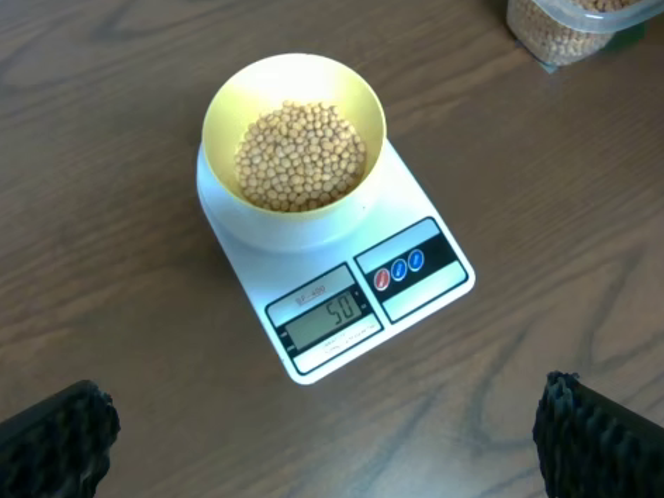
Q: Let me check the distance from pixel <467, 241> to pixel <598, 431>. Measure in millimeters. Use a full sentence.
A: The Euclidean distance from pixel <467, 241> to pixel <598, 431> measures 284 millimeters.
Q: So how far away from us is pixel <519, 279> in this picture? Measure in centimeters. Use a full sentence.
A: Pixel <519, 279> sits 34.7 centimeters from the camera.
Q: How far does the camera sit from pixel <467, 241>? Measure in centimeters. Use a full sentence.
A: From where the picture was taken, pixel <467, 241> is about 35.7 centimeters away.
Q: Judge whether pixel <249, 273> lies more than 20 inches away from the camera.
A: no
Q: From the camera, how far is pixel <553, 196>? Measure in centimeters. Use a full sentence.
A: From the lens, pixel <553, 196> is about 36.7 centimeters away.
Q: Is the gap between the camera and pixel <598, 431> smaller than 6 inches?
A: yes
